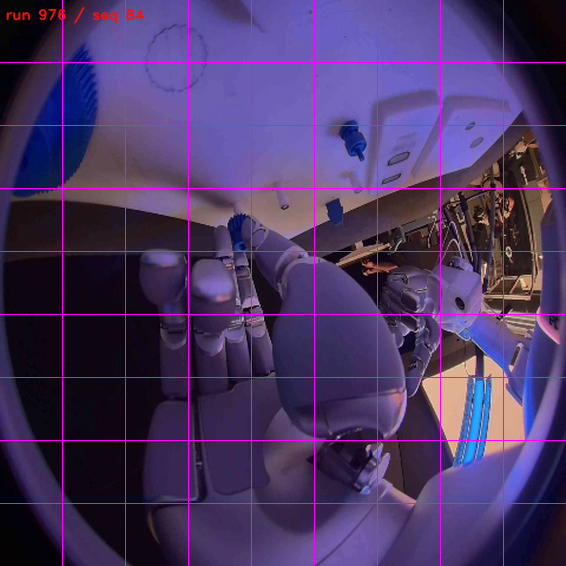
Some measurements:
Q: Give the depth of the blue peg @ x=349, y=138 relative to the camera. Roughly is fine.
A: 8 cm.
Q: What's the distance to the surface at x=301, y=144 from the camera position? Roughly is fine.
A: 9 cm.
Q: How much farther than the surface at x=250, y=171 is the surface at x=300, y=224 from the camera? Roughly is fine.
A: 13 cm.
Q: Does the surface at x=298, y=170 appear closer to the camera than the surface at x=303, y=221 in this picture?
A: Yes.
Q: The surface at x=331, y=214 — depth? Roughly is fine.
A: 18 cm.
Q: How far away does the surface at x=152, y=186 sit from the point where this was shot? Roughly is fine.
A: 8 cm.
